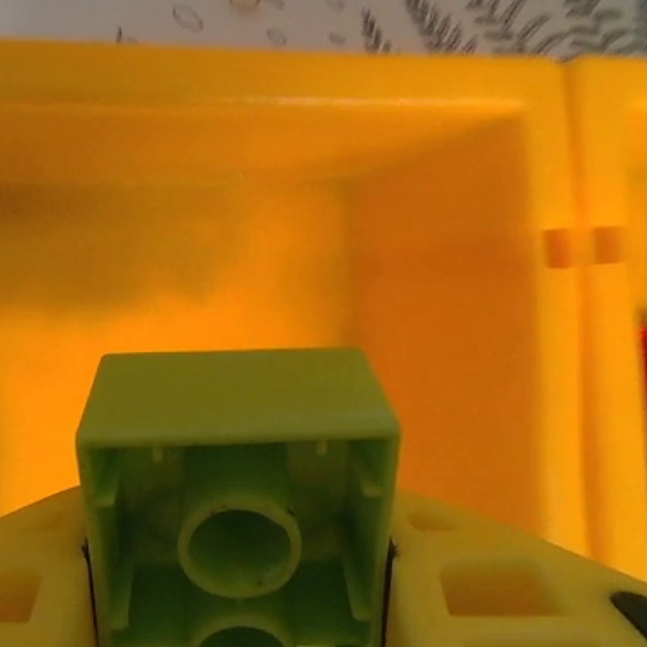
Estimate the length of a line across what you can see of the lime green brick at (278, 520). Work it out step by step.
Real span ≈ 3.2 cm
Opposite edges: (89, 520), (389, 520)
Span in the image = 389 - 89 = 300 px
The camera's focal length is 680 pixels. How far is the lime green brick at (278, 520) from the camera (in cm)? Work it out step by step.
Distance from the camera = focal length * real span / span in the image = 680 * 3.2 / 300 = 7.3 cm
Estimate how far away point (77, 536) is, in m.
0.078
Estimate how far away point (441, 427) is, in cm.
15.0
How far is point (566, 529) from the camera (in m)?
0.119
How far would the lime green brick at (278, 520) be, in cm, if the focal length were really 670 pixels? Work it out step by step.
Distance from the camera = focal length * real span / span in the image = 670 * 3.2 / 300 = 7.1 cm
